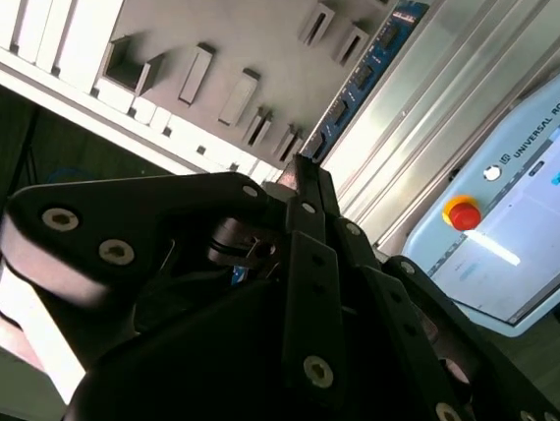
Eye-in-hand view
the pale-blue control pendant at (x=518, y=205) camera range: 16 inches
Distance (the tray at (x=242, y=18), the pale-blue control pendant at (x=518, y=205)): 13 inches
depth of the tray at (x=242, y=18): 14 inches
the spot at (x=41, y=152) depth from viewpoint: 51 inches
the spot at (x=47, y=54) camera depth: 15 inches
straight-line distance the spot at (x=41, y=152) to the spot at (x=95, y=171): 7 inches
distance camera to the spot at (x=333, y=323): 3 inches
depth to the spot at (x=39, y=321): 3 inches
